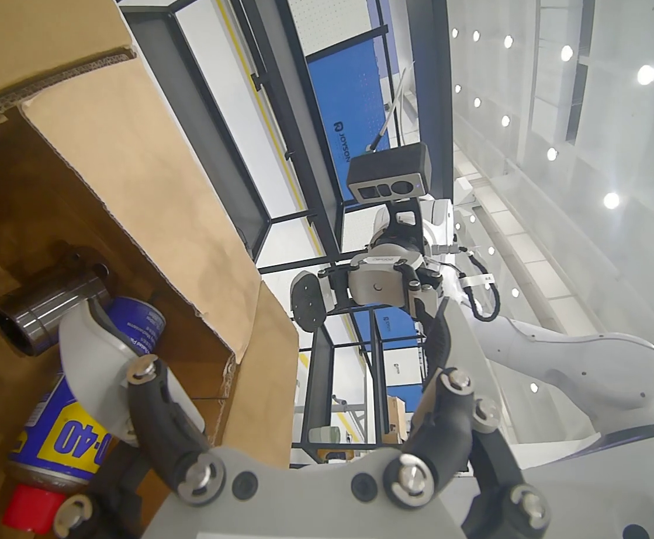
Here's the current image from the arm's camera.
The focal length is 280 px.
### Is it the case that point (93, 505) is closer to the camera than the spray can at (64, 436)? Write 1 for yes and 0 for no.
1

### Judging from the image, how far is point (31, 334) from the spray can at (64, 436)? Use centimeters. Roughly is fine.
8 cm

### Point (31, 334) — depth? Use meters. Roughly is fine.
0.16 m

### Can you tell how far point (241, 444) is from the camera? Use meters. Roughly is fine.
0.22 m

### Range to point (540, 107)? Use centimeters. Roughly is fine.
437 cm

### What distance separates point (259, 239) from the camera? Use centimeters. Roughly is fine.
117 cm

